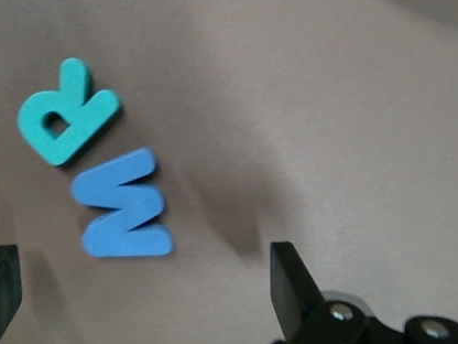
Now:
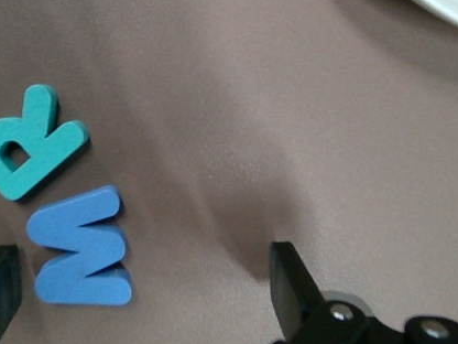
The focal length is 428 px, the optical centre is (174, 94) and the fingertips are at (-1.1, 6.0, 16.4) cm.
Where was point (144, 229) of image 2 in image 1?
[178, 186]
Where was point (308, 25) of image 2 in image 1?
out of view
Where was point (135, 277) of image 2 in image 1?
[174, 229]
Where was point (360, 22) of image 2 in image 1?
out of view
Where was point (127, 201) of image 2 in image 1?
[161, 160]
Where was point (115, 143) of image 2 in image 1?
[146, 108]
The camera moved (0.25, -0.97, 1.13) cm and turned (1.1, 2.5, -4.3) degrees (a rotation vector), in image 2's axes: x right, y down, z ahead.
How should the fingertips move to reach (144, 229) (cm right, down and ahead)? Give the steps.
Same point in image 1: (178, 186)
Lens distortion: small
Without the rotation = (178, 186) rotated by (-1.1, -2.5, 4.3) degrees = (152, 194)
Shift in y = 194 - 229 = -35 px
Pixels from centre = 194 - 94 = 100 px
Depth = (focal length * move down - pixels from centre * move ahead) / shift = (428 * (-0.97) - 100 * 1.13) / (-35) = (-415.16 - 113) / (-35) = -528.16 / (-35) = 15.1 cm
Right of the camera = (x - centre x) * depth / focal length = (144 - 174) * 15.1 / 428 = -1.1 cm
Down from the camera = (y - centre y) * depth / focal length = (229 - 94) * 15.1 / 428 = 4.8 cm
From the fingertips = (right, down, depth) - fingertips = (-1.1, 4.8, 15.1) - (-1.1, 6.0, 16.4) = (0.0, -1.2, -1.3) cm
Between the fingers? maybe
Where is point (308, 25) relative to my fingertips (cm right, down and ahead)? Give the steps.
Same point in image 1: out of view, so can't triangulate
Depth ~ 15.3 cm
Right of the camera = (x - centre x) * depth / focal length = (308 - 174) * 15.3 / 428 = 4.8 cm
Down from the camera = (y - centre y) * depth / focal length = (25 - 94) * 15.3 / 428 = -2.5 cm
From the fingertips = (right, down, depth) - fingertips = (4.8, -2.5, 15.3) - (-1.1, 6.0, 16.4) = (5.9, -8.5, -1.1) cm
Between the fingers? no
